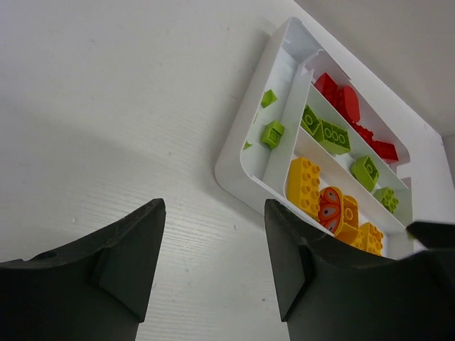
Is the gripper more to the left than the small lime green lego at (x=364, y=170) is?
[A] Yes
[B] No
A
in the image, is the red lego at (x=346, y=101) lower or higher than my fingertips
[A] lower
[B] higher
B
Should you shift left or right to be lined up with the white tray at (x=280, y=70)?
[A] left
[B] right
B
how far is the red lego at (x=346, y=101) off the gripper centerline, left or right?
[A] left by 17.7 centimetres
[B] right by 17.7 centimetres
B
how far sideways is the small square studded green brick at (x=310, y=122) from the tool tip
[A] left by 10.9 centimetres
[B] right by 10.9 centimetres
B
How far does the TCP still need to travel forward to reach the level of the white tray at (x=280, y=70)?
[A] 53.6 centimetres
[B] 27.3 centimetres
B
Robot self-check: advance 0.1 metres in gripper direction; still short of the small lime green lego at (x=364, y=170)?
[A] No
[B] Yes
B
